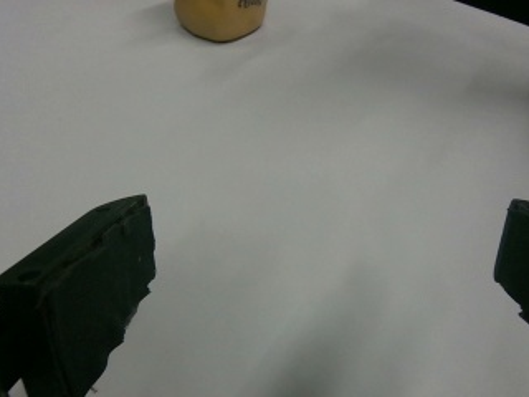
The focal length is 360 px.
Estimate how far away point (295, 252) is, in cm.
18.5
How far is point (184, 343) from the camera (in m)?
0.15
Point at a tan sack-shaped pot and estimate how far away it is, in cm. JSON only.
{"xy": [222, 20], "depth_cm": 29.6}
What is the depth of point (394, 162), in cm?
24.1
